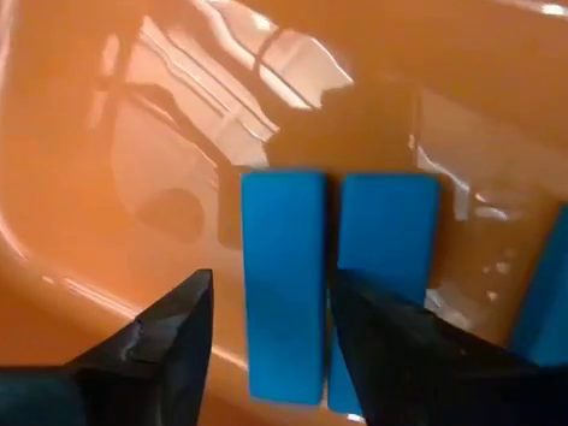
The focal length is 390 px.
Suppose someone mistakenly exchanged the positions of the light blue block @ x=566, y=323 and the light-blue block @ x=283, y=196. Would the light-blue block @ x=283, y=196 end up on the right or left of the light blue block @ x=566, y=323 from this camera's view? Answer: right
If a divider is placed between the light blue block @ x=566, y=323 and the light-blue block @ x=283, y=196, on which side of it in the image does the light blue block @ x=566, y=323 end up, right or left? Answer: right
